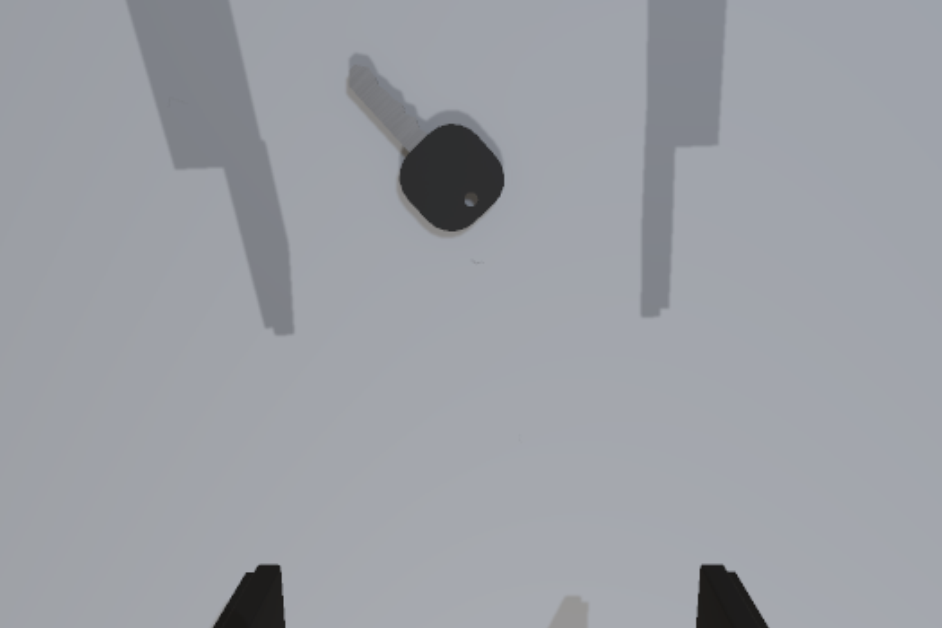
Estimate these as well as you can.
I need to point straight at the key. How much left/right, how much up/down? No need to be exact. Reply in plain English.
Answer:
1 inch to the left and 4 inches up to line up with the key.
